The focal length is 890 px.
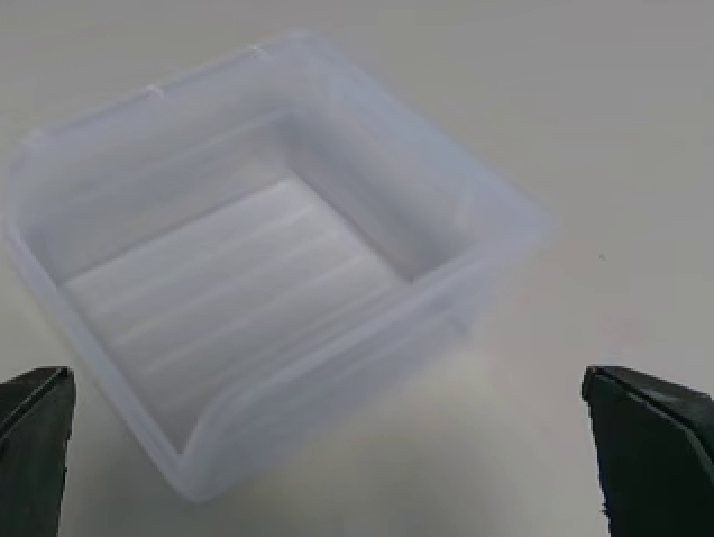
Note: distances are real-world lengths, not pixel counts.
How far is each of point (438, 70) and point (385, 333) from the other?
147mm

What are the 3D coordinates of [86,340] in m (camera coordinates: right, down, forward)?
(-0.080, 0.021, 0.250)

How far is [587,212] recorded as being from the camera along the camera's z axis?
0.307 meters

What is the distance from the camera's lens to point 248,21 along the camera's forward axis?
1.247 feet

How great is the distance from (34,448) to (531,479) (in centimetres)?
16.1

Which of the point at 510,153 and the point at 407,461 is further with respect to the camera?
the point at 510,153

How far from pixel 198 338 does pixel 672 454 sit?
0.569 feet

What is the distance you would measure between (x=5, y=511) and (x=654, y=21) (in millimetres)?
371

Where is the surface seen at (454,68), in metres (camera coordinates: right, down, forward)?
(0.037, -0.078, 0.363)

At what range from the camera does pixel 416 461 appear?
23.4 cm

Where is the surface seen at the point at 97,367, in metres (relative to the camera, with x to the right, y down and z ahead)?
(-0.075, 0.028, 0.245)

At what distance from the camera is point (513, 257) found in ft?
0.922

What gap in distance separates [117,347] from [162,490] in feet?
0.162

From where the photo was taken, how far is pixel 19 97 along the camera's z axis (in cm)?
33.6

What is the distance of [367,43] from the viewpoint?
1.219 feet

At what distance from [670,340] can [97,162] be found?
0.582 ft

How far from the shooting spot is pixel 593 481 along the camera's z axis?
234 millimetres

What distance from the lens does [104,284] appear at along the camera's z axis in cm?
26.8

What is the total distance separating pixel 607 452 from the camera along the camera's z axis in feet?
0.393

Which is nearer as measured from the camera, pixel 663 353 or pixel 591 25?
pixel 663 353
